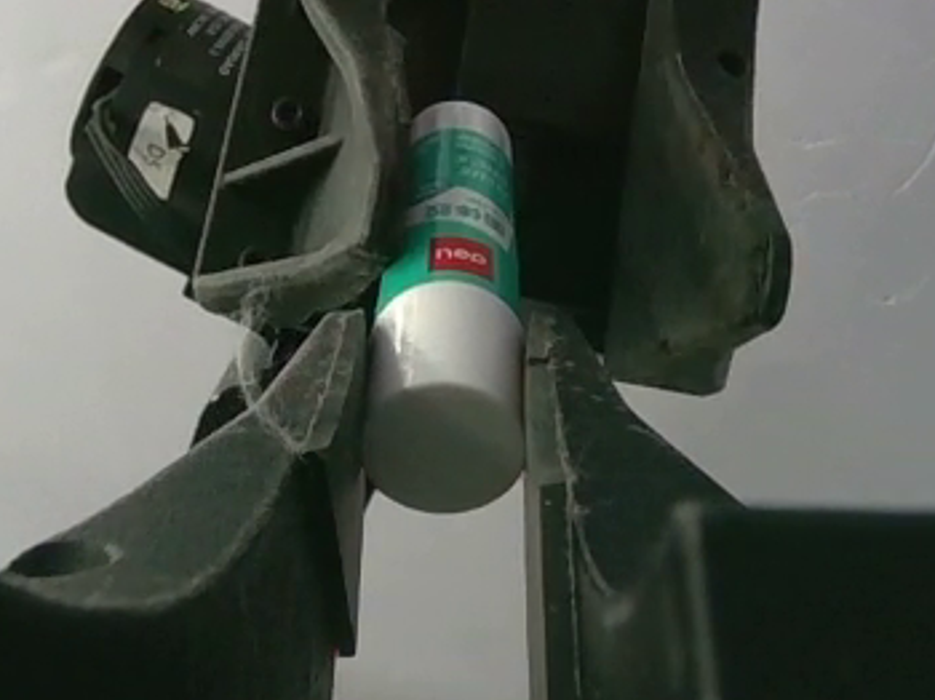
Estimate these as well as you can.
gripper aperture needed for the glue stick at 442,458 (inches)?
0.7 inches
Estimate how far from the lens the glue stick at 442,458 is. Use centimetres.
13.0 centimetres
